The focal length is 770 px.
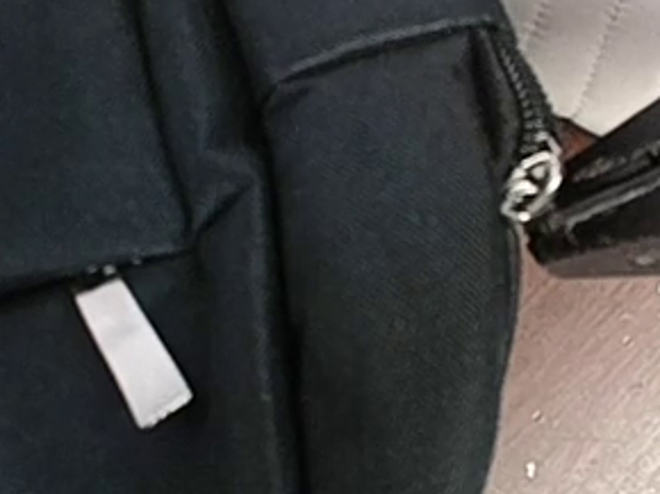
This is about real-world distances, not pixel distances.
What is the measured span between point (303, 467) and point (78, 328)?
4.2 cm

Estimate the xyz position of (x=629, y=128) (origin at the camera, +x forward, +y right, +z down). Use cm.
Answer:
(10.7, 4.4, -1.8)

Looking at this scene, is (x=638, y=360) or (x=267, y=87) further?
(x=638, y=360)

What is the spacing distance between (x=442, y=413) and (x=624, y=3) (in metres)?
0.198

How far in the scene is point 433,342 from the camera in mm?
85

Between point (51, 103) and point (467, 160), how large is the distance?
66 millimetres

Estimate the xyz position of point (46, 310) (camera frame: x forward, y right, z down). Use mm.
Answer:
(108, -42, 9)

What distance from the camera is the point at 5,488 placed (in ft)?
0.328

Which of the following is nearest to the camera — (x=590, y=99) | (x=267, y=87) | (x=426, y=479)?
(x=426, y=479)

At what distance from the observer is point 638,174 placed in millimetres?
107

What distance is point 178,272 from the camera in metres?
0.103

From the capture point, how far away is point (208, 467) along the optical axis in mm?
95

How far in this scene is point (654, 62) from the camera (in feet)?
0.759

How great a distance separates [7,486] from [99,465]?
0.051 feet

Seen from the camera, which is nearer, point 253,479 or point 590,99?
point 253,479

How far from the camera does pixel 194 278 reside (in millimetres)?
102

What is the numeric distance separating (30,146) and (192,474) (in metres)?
0.057

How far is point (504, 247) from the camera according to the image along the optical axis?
92 millimetres

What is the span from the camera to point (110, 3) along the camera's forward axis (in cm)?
12.0

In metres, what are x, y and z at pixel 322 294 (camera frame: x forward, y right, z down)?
(0.090, -0.001, 0.006)

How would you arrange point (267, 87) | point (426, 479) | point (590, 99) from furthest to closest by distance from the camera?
1. point (590, 99)
2. point (267, 87)
3. point (426, 479)

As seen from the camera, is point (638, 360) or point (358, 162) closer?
point (358, 162)
